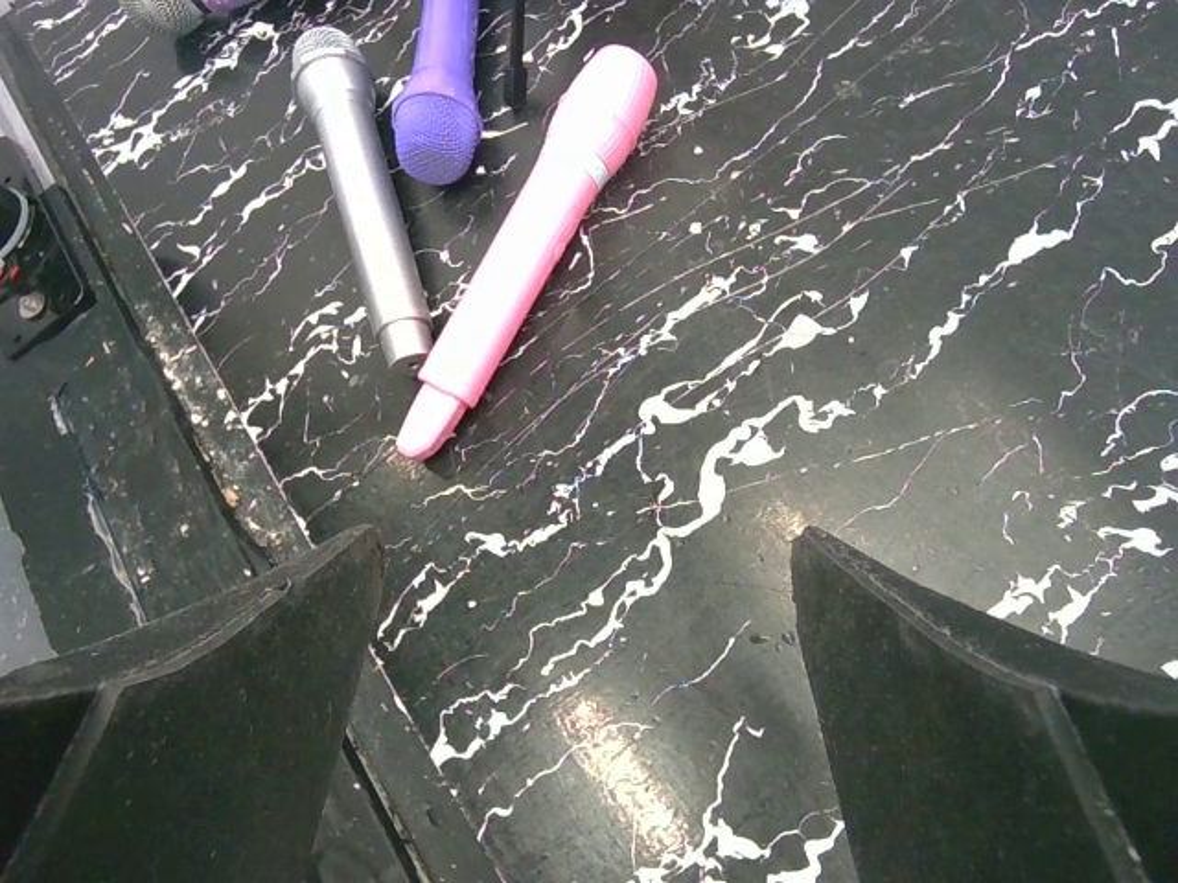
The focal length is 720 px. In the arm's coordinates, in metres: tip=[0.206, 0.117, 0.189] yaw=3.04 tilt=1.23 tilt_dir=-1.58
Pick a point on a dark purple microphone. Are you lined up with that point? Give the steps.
Dark purple microphone: at (435, 111)
Going straight down, the gripper lands at: (686, 633)
Gap right in the image ≈ -0.116 m
Gap up in the image ≈ 0.268 m
Image right, in the arm's axes = (cos(yaw), sin(yaw)) = (cos(3.04), sin(3.04)) = (-0.995, 0.101)
Image up, in the arm's axes = (-sin(yaw), cos(yaw)) = (-0.101, -0.995)
Move = gap right × image right + gap up × image up = -0.116 × (-0.995, 0.101) + 0.268 × (-0.101, -0.995) = (0.088, -0.278) m
New position = tip + move = (0.206, 0.117) + (0.088, -0.278) = (0.294, -0.161) m
Distance to move = √(0.088² + (-0.278)²) = 0.292 m
Lined up (within 0.02 m)? 0.292 ≥ 0.02, so no
